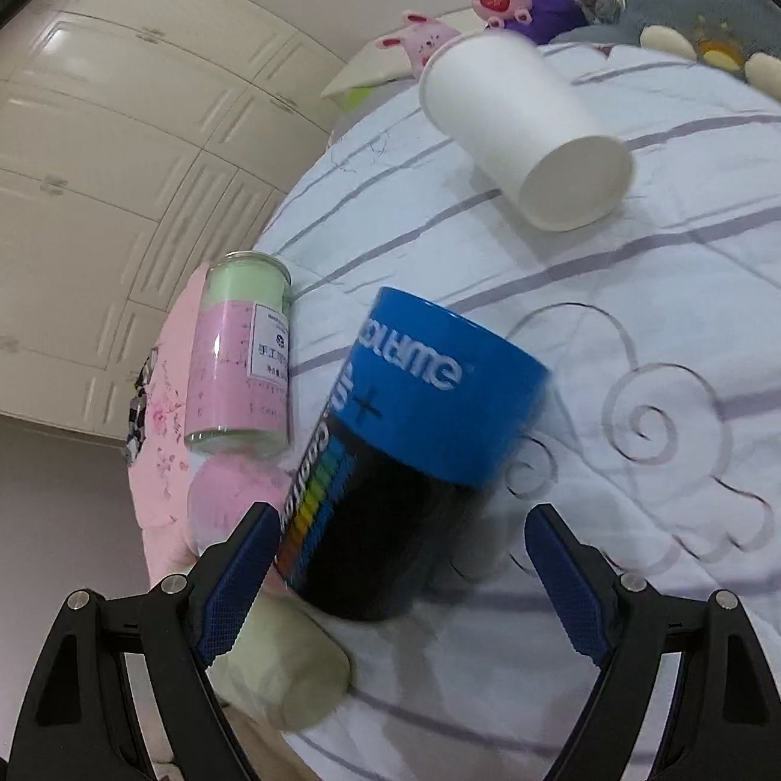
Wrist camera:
Query: To get the white paper cup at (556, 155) out of the picture by the longest sideways route, do I slide it right or left?
Result: Left
Query: To get the white paper cup out of the picture by the shortest sideways route, do I slide it left or right?
Result: Right
